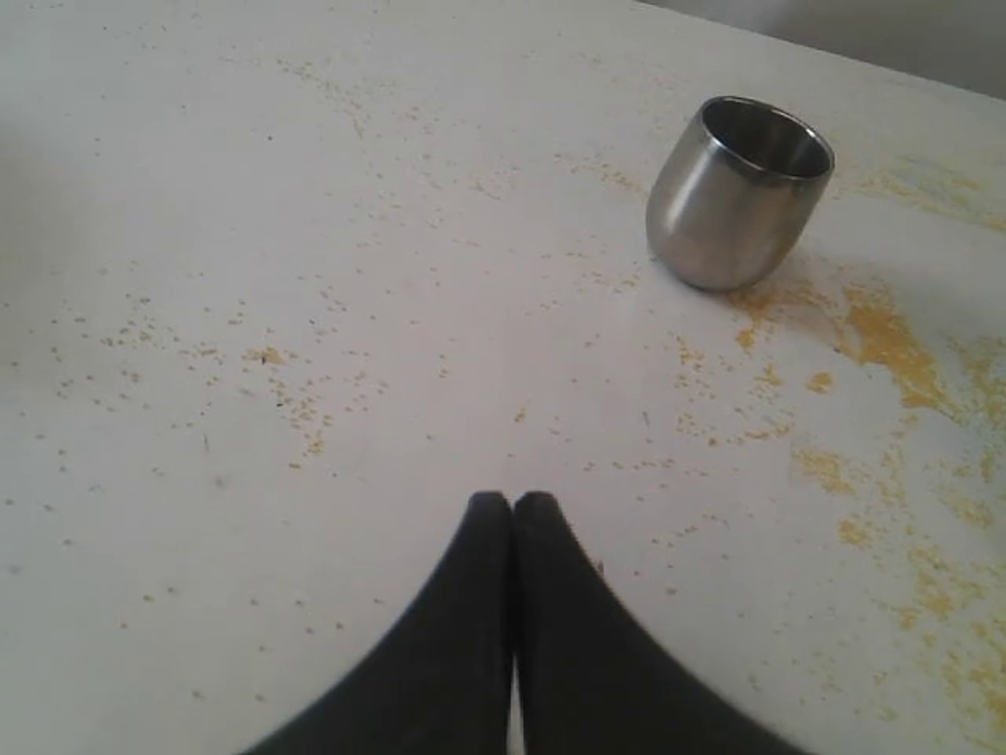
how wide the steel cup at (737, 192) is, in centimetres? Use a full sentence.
The steel cup at (737, 192) is approximately 6.9 cm in width.
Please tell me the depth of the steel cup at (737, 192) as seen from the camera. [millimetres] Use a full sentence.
In this image, the depth of the steel cup at (737, 192) is roughly 336 mm.
